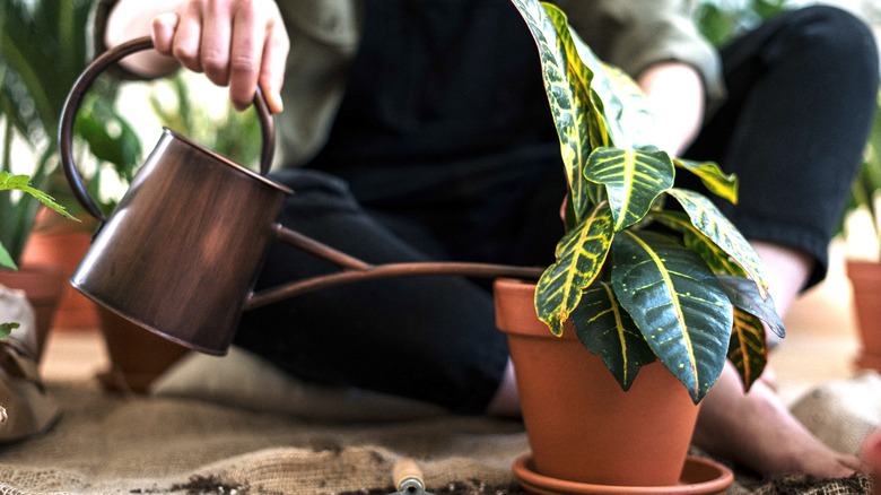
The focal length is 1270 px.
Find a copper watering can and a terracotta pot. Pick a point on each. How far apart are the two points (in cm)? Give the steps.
Copper watering can: pixel (201, 237), depth ≈ 86.3 cm
Terracotta pot: pixel (592, 406), depth ≈ 84.8 cm
Difference across the image ≈ 28.7 cm
Depth difference = 86.3 - 84.8 = 1.5 cm
Straight-line distance = √(difference across the image² + depth difference²) = √(28.7² + 1.5²) = 28.7 cm
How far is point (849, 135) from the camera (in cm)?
112.7
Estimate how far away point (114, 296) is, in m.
0.843
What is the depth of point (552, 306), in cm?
78.8
